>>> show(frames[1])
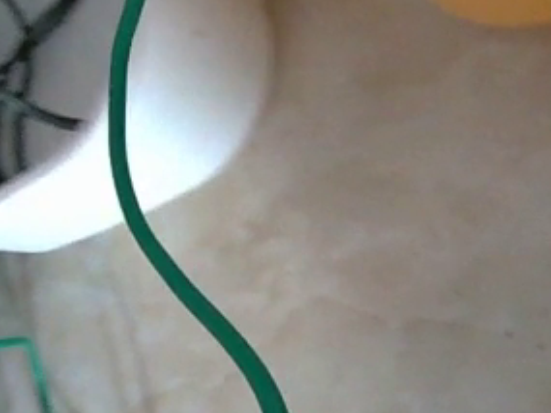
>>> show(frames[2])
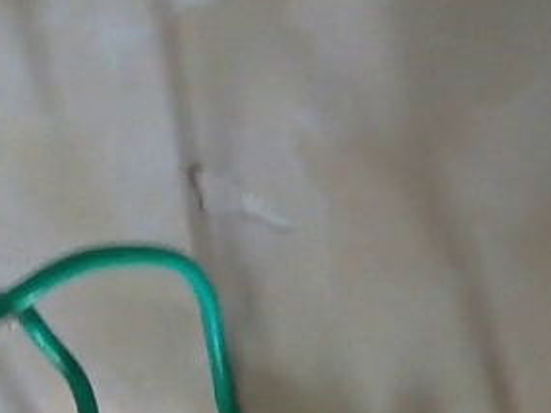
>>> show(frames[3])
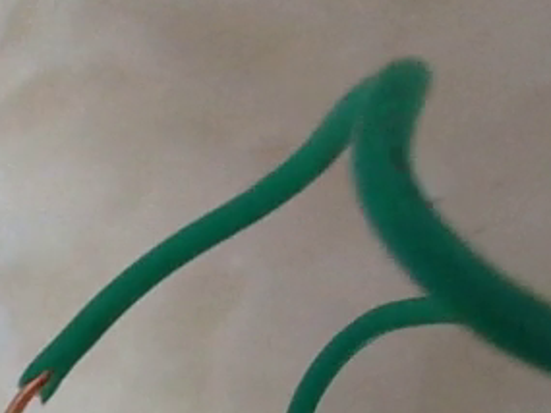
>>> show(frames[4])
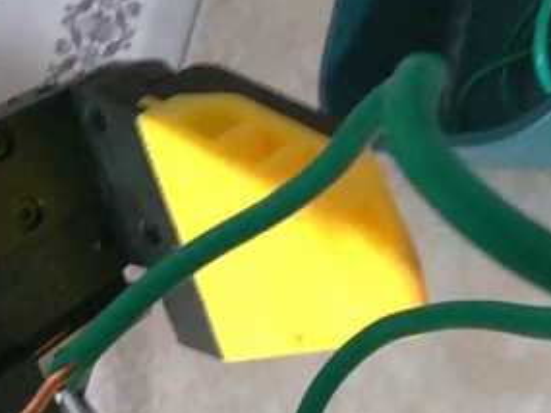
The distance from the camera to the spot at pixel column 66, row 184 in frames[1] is 203mm.
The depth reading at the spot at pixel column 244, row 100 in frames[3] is 121mm.
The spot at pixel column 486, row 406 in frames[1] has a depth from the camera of 180mm.
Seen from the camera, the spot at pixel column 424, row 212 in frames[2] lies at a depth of 104mm.
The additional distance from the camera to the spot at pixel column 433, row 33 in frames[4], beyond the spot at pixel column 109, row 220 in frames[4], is 207mm.
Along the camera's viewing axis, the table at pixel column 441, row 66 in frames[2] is 101mm out.
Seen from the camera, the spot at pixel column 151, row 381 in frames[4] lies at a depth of 595mm.
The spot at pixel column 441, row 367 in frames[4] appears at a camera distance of 326mm.
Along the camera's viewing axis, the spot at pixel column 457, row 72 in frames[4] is 363mm out.
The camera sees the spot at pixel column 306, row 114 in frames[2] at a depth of 107mm.
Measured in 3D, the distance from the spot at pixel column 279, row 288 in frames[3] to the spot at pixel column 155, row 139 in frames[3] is 31mm.
